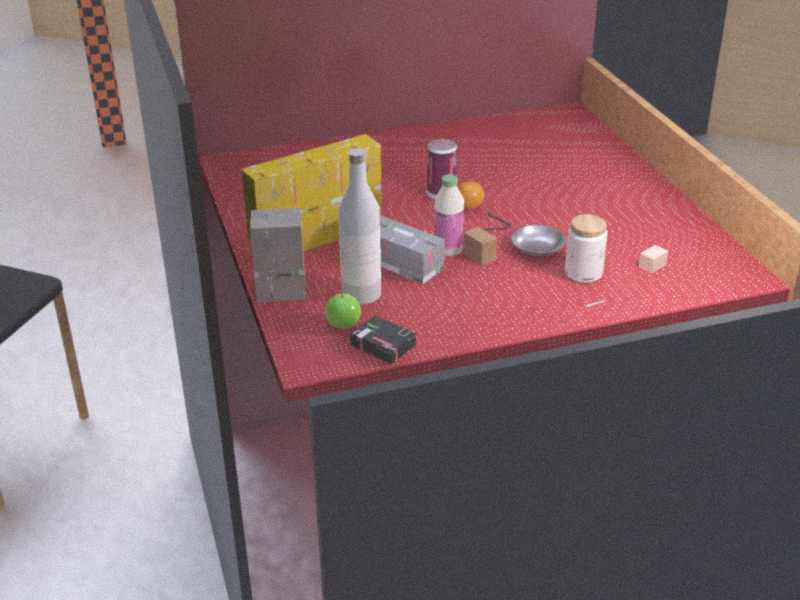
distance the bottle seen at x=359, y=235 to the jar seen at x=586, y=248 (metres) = 0.4
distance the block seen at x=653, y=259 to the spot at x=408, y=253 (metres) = 0.5
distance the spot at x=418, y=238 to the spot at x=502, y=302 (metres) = 0.2
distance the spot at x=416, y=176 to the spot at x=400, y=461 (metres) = 1.0
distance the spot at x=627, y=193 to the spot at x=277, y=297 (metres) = 0.9
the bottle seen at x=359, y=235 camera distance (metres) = 2.0
